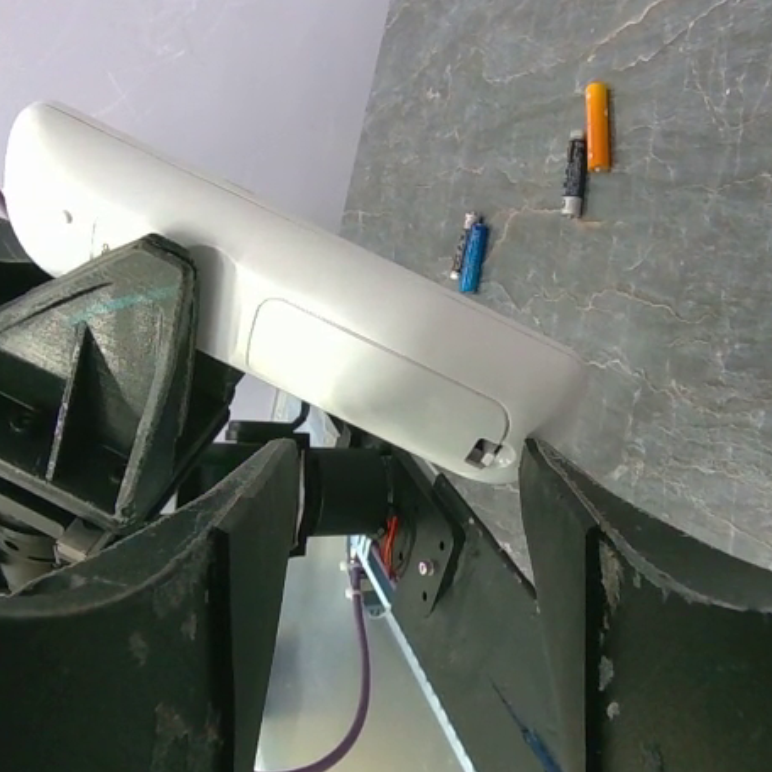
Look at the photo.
left or right the orange battery at (x=596, y=102)	Right.
required lateral move for the blue battery at (x=479, y=232)	Right.
the blue battery at (x=479, y=232) depth from viewpoint	405 millimeters.
depth to the orange battery at (x=596, y=102)	317 millimeters.
